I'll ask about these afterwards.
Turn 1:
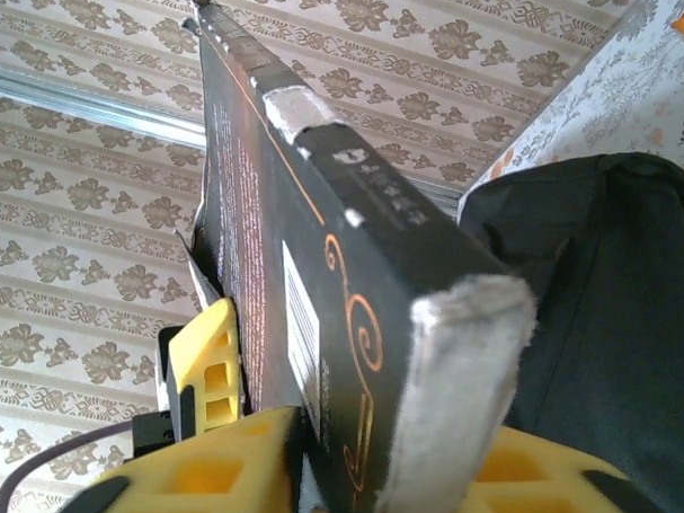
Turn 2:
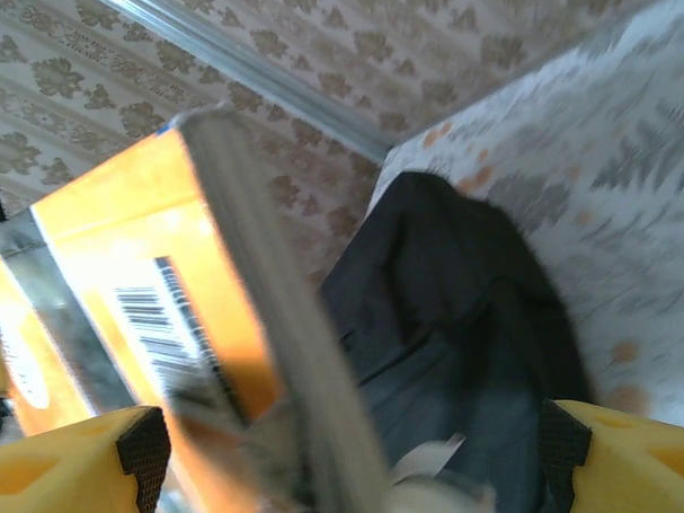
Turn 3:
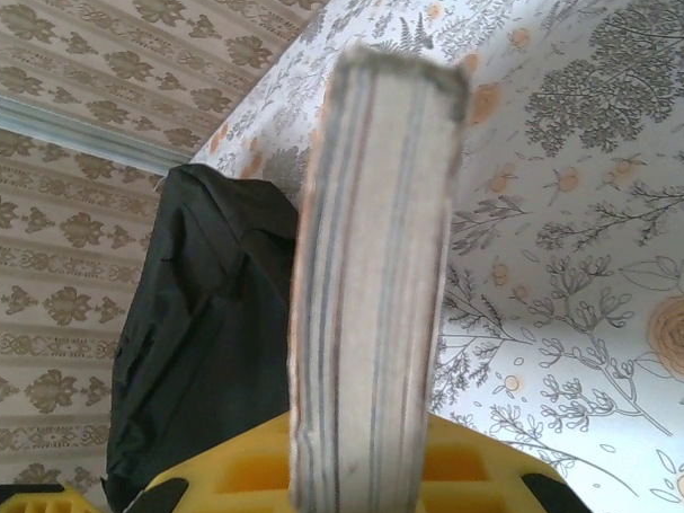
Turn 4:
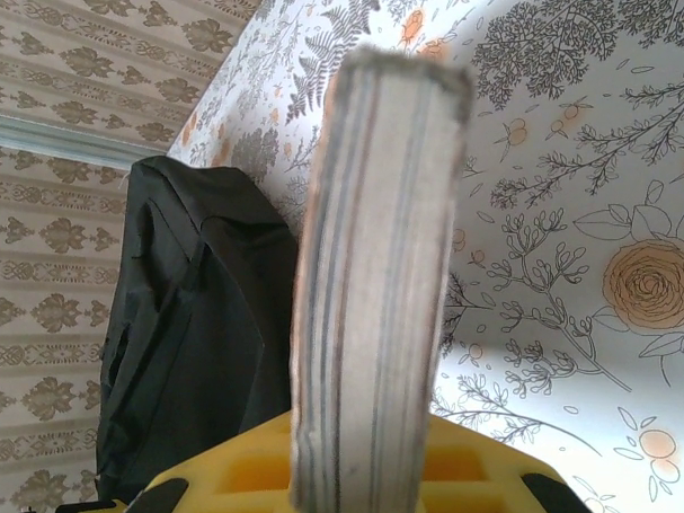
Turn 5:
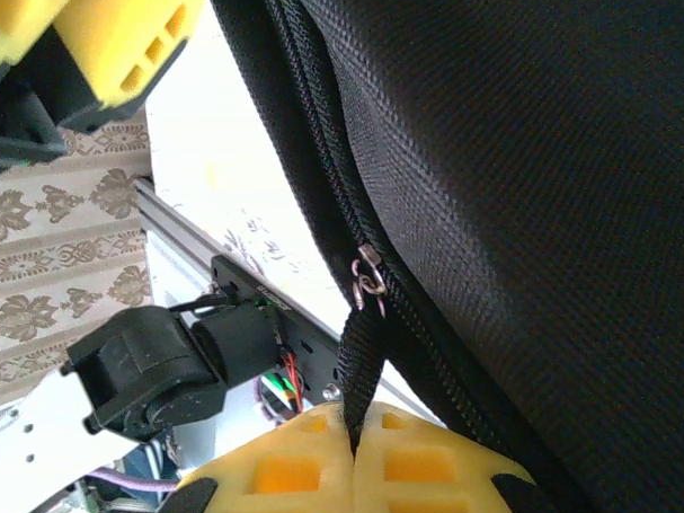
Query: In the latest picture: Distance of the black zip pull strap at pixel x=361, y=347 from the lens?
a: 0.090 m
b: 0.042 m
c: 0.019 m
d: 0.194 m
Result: a
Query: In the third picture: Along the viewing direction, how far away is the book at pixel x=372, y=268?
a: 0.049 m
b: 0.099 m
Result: a
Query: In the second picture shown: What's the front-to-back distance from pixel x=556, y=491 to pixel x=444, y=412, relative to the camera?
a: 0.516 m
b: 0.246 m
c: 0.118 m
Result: b
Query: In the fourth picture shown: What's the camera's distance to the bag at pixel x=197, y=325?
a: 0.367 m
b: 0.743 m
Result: a
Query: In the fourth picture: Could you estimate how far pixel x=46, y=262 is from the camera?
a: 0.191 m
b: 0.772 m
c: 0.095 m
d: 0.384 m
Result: b
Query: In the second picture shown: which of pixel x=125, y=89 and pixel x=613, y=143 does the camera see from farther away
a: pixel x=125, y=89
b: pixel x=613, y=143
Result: a
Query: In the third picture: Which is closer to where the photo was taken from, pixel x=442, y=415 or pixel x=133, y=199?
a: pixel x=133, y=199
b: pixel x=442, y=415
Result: b
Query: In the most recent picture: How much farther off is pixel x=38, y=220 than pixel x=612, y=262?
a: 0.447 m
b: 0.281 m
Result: a
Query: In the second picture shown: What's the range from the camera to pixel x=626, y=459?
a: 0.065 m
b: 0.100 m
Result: a
